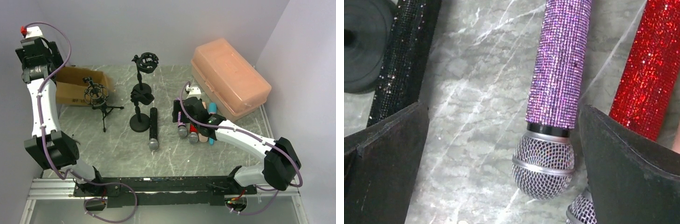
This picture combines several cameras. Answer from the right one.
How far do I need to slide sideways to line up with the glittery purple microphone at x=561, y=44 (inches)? 1.7 inches to the right, approximately.
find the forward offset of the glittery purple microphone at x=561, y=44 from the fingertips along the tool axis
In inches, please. About 3.6 inches.
